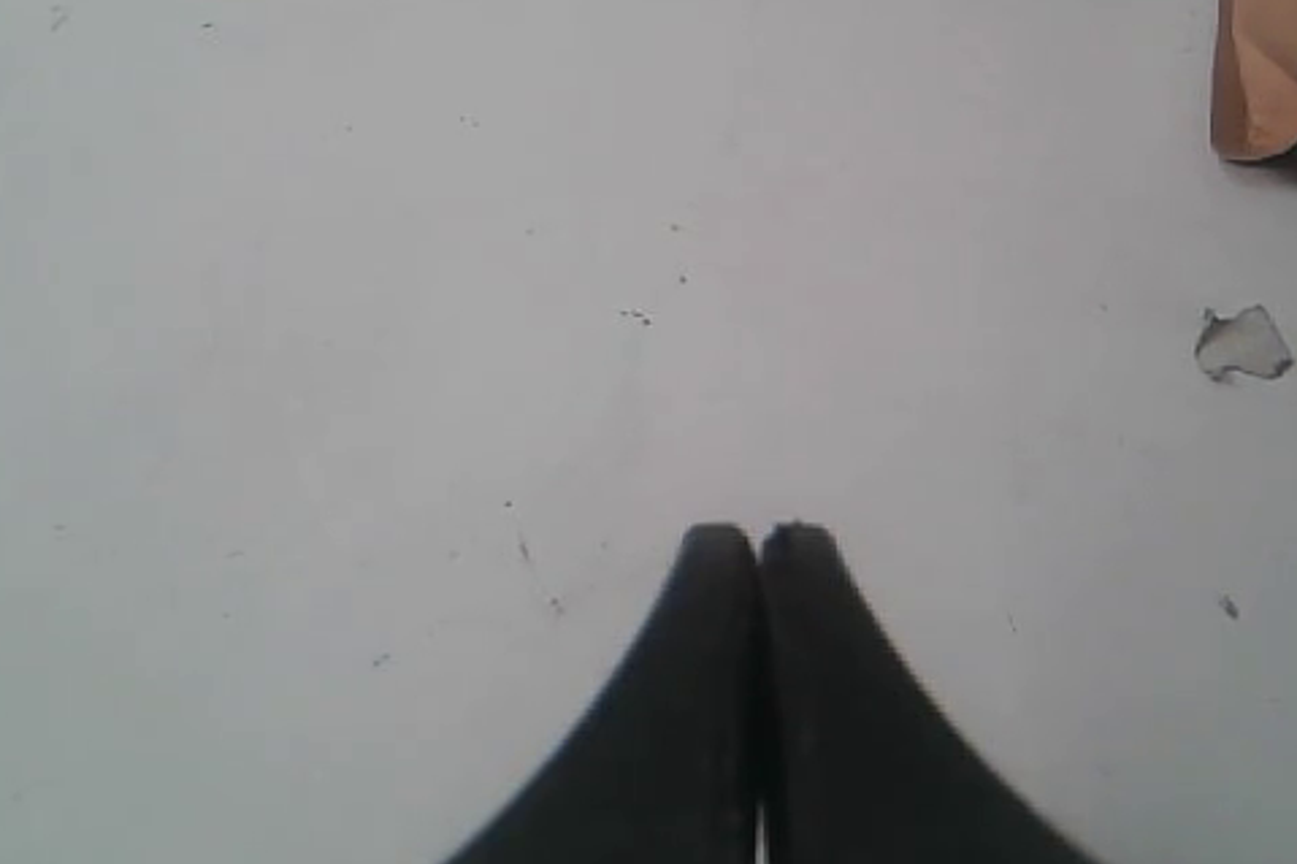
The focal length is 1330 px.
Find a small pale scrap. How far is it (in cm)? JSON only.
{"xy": [1244, 342], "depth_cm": 29.6}
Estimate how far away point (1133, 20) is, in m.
0.389
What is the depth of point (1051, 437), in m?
0.280
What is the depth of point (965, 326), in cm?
30.5
